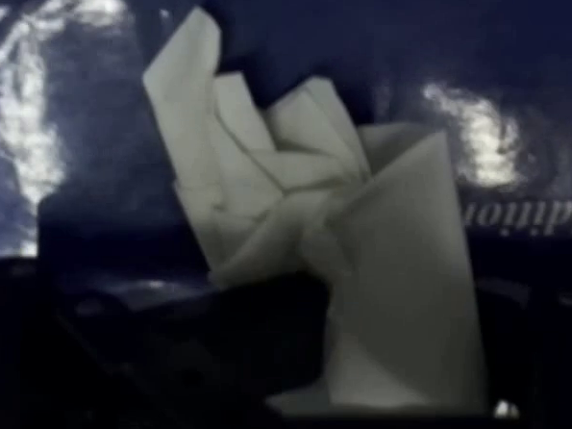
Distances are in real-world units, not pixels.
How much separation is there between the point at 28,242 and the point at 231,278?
0.142ft

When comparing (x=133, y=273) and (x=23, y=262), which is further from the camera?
(x=133, y=273)

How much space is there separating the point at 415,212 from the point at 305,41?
0.125ft

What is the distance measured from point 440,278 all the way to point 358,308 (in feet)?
0.051

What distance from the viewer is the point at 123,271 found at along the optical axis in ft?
0.479

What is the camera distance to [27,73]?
13.3 cm

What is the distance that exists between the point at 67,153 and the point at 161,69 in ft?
0.084

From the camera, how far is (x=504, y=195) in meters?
0.150

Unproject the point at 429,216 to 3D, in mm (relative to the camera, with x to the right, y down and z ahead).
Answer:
(26, 0, 136)

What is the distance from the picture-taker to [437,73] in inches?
5.56

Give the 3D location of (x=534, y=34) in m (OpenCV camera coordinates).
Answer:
(0.046, -0.034, 0.140)

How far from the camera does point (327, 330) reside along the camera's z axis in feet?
0.442

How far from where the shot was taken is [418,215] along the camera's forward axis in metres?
0.136

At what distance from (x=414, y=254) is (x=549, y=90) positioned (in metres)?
0.042

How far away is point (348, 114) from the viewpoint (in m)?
0.142

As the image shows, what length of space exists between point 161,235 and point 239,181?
21 millimetres

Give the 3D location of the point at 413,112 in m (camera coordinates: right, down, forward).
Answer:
(0.024, -0.020, 0.143)

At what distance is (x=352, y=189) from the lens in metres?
0.139

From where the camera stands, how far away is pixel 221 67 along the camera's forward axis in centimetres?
13.7
